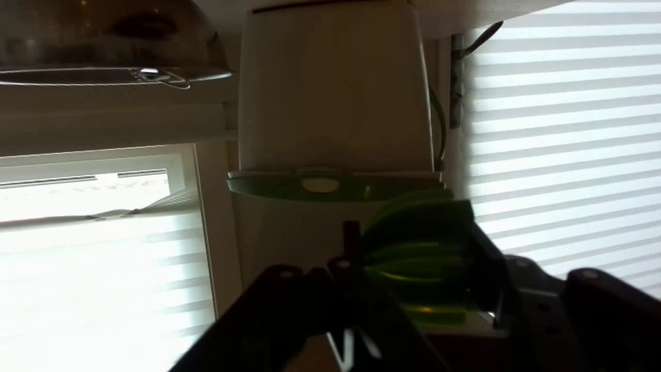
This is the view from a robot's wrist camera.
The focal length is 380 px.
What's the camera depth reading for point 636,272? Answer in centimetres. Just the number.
69.0
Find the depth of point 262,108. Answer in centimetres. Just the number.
33.9
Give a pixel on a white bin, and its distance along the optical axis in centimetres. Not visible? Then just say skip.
335,93, 31.9 cm
